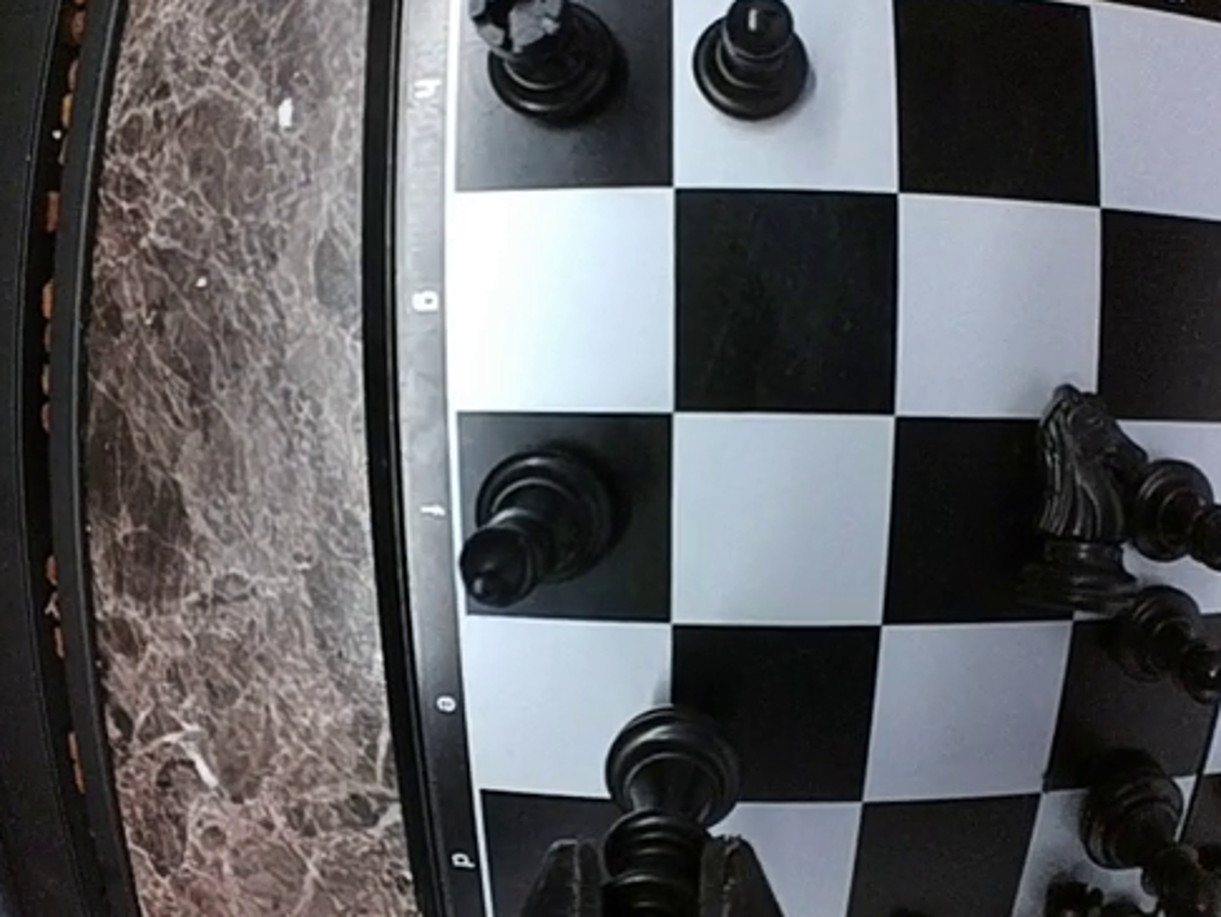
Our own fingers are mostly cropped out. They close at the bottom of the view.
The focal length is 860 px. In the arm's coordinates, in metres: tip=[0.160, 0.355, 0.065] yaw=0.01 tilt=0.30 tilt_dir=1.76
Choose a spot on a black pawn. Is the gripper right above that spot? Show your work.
Black pawn: at (749, 64)
Where the gripper would land: (655, 817)
Error right in the picture ~ 0.012 m
Error up in the picture ~ 0.096 m
Picture right, in the arm's axes = (cos(yaw), sin(yaw)) = (cos(0.01), sin(0.01)) = (1.000, 0.010)
Picture up, in the arm's axes = (-sin(yaw), cos(yaw)) = (-0.010, 1.000)
Move = error right * picture right + error up * picture up = 0.012 * (1.000, 0.010) + 0.096 * (-0.010, 1.000) = (0.011, 0.096) m
New position = tip + move = (0.160, 0.355) + (0.011, 0.096) = (0.171, 0.451) m
Length of the move = sqrt(0.011**2 + 0.096**2) = 0.097 m
Lined up (within 0.02 m)? 0.097 >= 0.02, so no
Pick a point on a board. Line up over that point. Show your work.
Board: at (1151, 174)
Where the gripper would land: (655, 817)
Error right in the picture ~ 0.075 m
Error up in the picture ~ 0.087 m
Picture right, in the arm's axes = (cos(yaw), sin(yaw)) = (cos(0.01), sin(0.01)) = (1.000, 0.010)
Picture up, in the arm's axes = (-sin(yaw), cos(yaw)) = (-0.010, 1.000)
Move = error right * picture right + error up * picture up = 0.075 * (1.000, 0.010) + 0.087 * (-0.010, 1.000) = (0.074, 0.088) m
New position = tip + move = (0.160, 0.355) + (0.074, 0.088) = (0.234, 0.443) m
Length of the move = sqrt(0.074**2 + 0.088**2) = 0.115 m
Lined up to begin with (within 0.02 m)? 0.115 >= 0.02, so no
